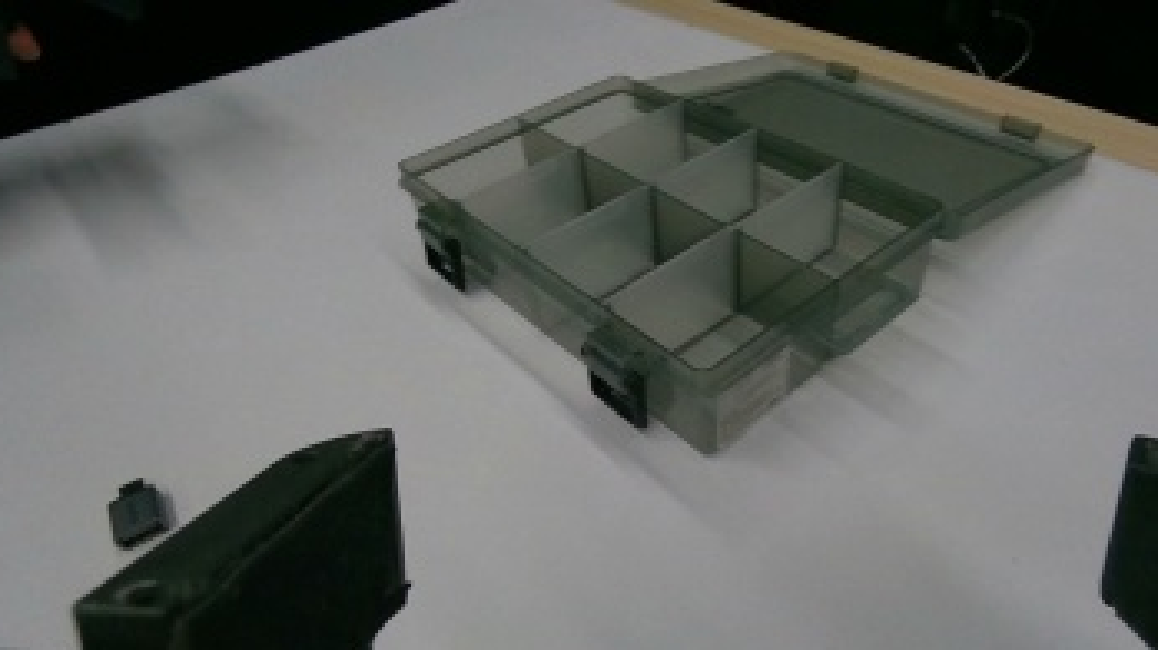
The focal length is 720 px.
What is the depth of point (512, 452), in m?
0.25
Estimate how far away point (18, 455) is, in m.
0.27
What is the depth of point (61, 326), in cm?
32.6
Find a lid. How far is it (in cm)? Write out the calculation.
Location: (977, 157)
Endpoints: (659, 79), (1034, 193)
Size in the image = sqrt((1034 - 659)^2 + (193 - 79)^2) = 392 px
Actual size: about 20.6 cm
Depth = focal length * actual size / size in the image = 720 * 20.6 / 392 = 37.8 cm
